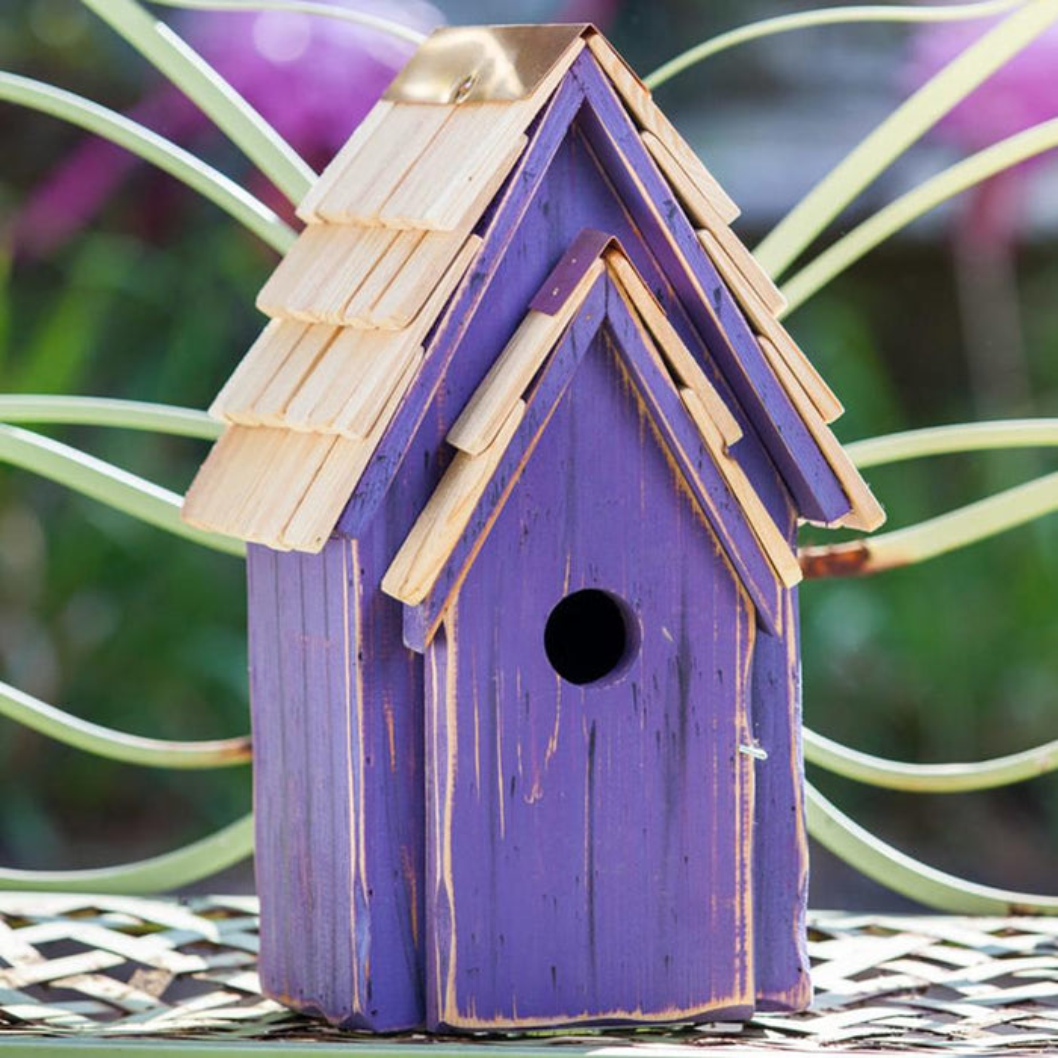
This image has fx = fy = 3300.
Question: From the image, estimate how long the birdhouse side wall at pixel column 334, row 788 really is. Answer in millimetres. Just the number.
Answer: 172

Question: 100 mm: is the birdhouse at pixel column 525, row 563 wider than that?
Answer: yep

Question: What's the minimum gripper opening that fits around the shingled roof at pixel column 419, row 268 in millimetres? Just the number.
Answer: 224

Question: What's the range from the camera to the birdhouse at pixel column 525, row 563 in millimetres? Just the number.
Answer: 1177

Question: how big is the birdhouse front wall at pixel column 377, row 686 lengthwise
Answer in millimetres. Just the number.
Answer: 337

